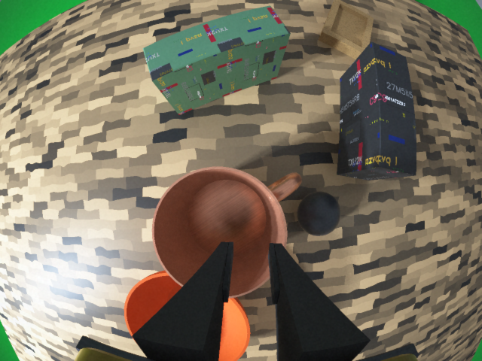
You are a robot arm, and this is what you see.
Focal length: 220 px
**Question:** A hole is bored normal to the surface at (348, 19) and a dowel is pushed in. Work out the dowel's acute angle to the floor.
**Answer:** 90°.

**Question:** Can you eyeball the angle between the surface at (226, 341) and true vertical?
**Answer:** 33°.

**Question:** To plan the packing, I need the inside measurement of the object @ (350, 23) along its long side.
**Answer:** 7 cm.

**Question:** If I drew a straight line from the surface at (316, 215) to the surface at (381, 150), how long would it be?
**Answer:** 7 cm.

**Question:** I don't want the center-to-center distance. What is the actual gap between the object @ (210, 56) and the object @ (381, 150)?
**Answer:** 7 cm.

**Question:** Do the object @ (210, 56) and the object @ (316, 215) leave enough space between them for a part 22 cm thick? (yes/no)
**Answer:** No.

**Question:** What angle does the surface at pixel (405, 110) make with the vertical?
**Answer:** 90°.

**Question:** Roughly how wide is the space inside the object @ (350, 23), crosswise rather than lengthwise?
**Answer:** 4 cm.

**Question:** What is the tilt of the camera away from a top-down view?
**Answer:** 3°.

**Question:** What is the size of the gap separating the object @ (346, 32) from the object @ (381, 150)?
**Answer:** 3 cm.

